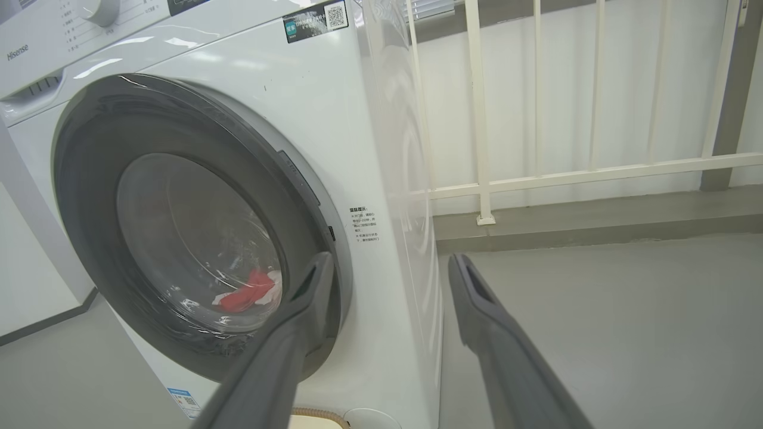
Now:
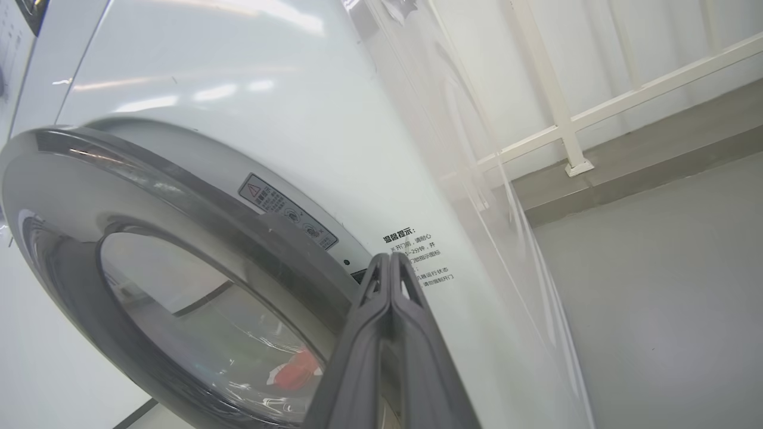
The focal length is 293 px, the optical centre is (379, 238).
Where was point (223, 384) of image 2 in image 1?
[176, 297]
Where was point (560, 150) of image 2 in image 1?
[476, 203]
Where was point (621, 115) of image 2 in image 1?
[525, 191]
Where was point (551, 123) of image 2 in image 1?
[475, 180]
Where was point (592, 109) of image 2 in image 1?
[505, 181]
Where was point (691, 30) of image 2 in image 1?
[584, 148]
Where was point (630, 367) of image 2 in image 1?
[466, 358]
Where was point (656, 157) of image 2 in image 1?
[535, 228]
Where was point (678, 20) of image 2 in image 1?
[577, 138]
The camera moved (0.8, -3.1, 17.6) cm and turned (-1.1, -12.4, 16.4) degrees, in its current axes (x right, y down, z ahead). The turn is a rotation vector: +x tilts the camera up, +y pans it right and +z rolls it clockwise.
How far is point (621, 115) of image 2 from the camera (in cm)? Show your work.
Match in image 1: (525, 191)
Lens distortion: too large to triangulate
Estimated depth: about 94.9 cm
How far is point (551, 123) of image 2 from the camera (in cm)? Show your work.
Match in image 1: (475, 180)
Lens distortion: small
Corrected for the turn = (475, 180) rotated by (1.1, 12.4, -16.4) degrees = (527, 131)
Parallax in x = 527 - 551 = -24 px
Pixels from centre = 527 - 379 = 148 px
Depth = (focal length * move right - pixels from centre * move ahead) / parallax = (293 * 0.8 - 148 * 17.6) / (-24) = (234.4 - 2604.8) / (-24) = -2370.4 / (-24) = 98.8 cm
